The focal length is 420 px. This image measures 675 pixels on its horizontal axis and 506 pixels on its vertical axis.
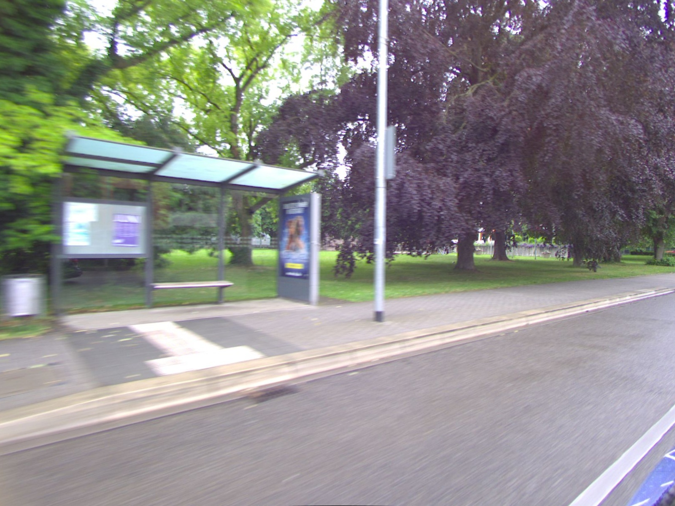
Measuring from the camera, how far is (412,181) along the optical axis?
11.6 metres

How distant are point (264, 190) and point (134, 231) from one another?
118 inches

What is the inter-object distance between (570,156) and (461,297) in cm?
589

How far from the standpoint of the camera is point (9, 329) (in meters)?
6.02

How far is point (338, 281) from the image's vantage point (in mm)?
14765

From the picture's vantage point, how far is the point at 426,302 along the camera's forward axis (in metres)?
9.82

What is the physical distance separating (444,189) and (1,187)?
1011cm

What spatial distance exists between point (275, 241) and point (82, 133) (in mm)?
4420

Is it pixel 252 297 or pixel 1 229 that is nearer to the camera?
pixel 1 229

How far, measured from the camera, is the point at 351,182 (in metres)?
15.4

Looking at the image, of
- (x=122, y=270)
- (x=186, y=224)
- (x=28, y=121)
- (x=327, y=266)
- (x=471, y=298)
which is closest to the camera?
(x=28, y=121)

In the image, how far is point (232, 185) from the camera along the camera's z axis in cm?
932

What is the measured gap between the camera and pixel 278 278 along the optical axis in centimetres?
1005

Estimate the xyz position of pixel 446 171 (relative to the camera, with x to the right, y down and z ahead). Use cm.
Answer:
(361, -259, 1378)

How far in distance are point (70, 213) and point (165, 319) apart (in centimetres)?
254

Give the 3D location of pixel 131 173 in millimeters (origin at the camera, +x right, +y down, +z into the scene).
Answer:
(-3919, -1454, 7996)

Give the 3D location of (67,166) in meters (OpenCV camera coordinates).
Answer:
(-4.71, -1.45, 7.34)

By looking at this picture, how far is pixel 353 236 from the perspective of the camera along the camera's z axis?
15.5 metres

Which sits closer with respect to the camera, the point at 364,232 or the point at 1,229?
the point at 1,229

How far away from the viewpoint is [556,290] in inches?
524

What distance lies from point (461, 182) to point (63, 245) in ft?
33.2

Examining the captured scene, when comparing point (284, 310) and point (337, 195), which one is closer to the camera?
point (284, 310)

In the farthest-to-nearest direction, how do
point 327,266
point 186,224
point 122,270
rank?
point 327,266, point 186,224, point 122,270
